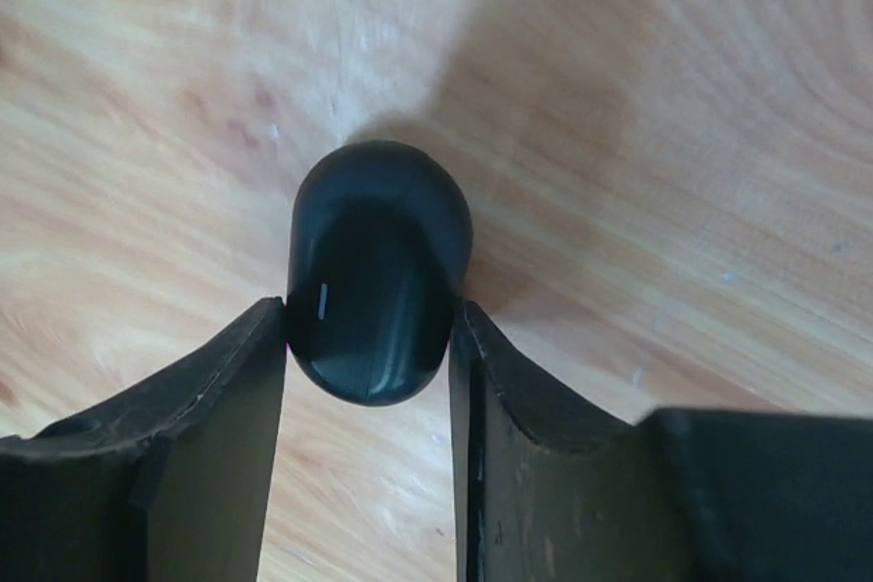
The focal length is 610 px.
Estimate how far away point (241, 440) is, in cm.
10.8
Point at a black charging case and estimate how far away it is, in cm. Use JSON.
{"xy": [377, 236], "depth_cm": 12.0}
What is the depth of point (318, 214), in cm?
12.2
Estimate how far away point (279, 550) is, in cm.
22.9
